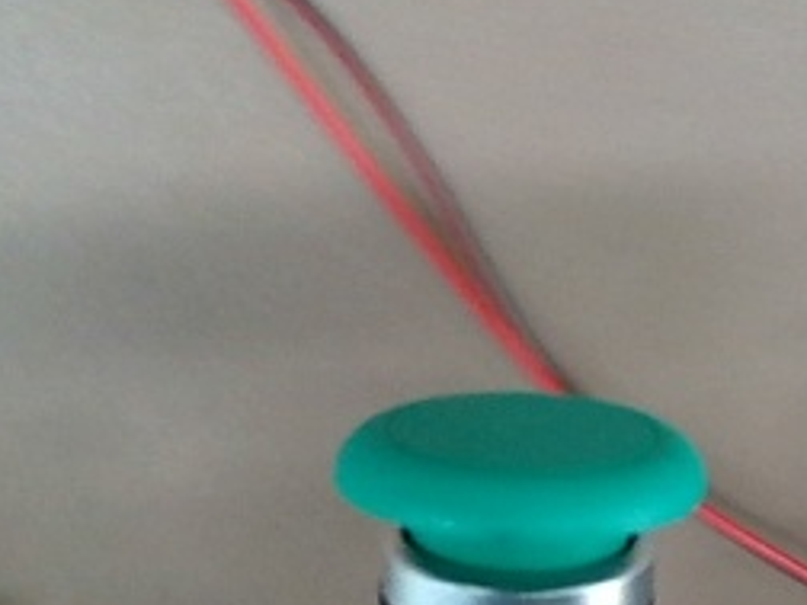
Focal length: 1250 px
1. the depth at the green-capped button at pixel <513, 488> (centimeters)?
The depth is 12.2 cm.
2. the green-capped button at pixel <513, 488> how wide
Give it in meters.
My estimate is 0.037 m.
